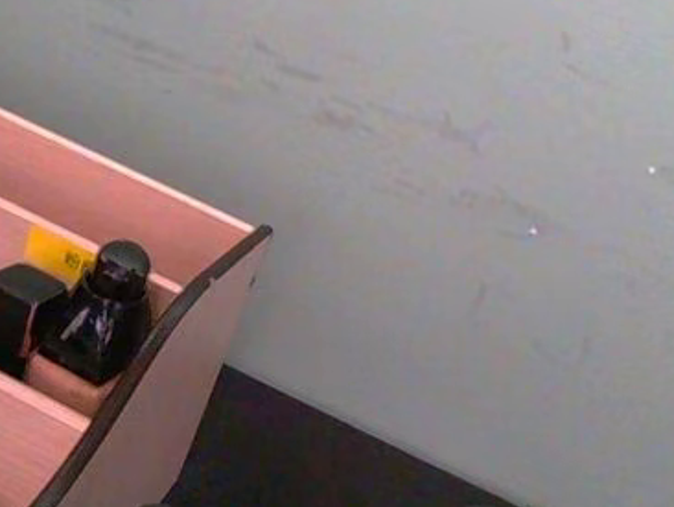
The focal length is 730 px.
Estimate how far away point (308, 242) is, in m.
0.42
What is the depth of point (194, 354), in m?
0.26
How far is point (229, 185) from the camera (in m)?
0.42
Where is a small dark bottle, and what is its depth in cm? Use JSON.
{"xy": [98, 332], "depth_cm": 21.7}
